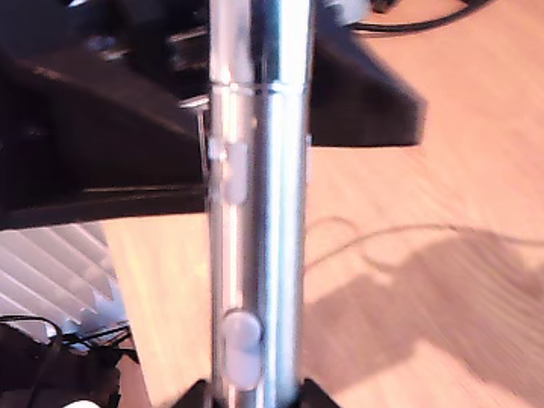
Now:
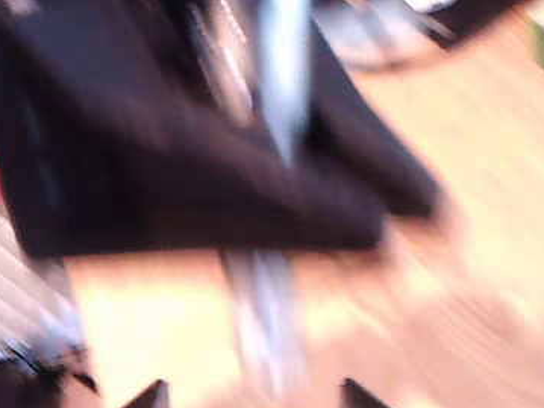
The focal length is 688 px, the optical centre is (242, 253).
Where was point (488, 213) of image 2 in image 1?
[512, 168]
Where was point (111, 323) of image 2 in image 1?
[144, 296]
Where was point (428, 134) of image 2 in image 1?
[450, 92]
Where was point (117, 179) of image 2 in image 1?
moved
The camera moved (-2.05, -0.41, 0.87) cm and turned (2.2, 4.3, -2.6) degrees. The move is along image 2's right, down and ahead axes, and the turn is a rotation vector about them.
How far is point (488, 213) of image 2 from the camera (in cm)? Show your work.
In image 1: (512, 168)
Lens distortion: small
Without the rotation = (512, 168) rotated by (-2.2, -4.3, 2.6) degrees = (456, 207)
Parallax in x = 456 - 488 = -32 px
Pixels from centre = 456 - 242 = 214 px
Depth = (focal length * move right - pixels from centre * move ahead) / parallax = (688 * (-2.05) - 214 * 0.87) / (-32) = (-1410.4 - 186.18) / (-32) = -1596.58 / (-32) = 49.9 cm
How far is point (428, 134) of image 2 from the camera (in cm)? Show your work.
In image 1: (450, 92)
Lens distortion: small
Without the rotation = (450, 92) rotated by (-2.2, -4.3, 2.6) degrees = (400, 131)
Parallax in x = 400 - 428 = -28 px
Pixels from centre = 400 - 242 = 158 px
Depth = (focal length * move right - pixels from centre * move ahead) / parallax = (688 * (-2.05) - 158 * 0.87) / (-28) = (-1410.4 - 137.46) / (-28) = -1547.86 / (-28) = 55.3 cm
